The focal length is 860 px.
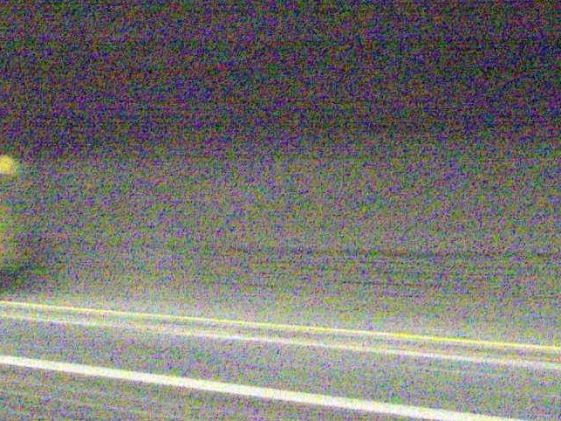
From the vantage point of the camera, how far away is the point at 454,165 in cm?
1007

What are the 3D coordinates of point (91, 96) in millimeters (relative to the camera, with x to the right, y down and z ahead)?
(-2802, -1609, 12447)

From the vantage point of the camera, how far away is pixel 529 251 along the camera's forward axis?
959 centimetres

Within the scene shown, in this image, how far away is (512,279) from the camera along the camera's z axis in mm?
9638

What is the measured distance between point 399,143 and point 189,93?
3.04 m

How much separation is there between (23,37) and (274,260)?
5.13 meters

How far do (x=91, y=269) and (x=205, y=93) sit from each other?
3112 millimetres

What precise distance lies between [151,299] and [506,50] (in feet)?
18.3

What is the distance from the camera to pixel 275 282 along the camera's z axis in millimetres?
11026

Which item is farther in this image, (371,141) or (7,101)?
(7,101)

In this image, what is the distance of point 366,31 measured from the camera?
10.2 metres

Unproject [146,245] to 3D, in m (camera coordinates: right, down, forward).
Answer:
(-1.92, 0.48, 12.07)

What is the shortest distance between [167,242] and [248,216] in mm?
1319

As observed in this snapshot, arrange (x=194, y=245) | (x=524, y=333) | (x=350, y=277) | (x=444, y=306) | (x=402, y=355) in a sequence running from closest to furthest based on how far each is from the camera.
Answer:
1. (x=402, y=355)
2. (x=524, y=333)
3. (x=444, y=306)
4. (x=350, y=277)
5. (x=194, y=245)

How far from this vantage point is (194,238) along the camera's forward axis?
38.3 ft

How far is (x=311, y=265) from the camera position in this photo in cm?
1084

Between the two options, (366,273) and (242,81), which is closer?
(366,273)

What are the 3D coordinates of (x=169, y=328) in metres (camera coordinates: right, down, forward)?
(-1.30, 1.33, 9.94)

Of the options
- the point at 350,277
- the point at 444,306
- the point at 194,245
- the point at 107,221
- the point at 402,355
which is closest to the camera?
the point at 402,355

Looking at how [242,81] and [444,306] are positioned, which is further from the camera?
[242,81]

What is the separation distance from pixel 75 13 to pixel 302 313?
205 inches

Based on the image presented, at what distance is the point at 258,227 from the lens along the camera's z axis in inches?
443

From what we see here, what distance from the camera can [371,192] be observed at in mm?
10530
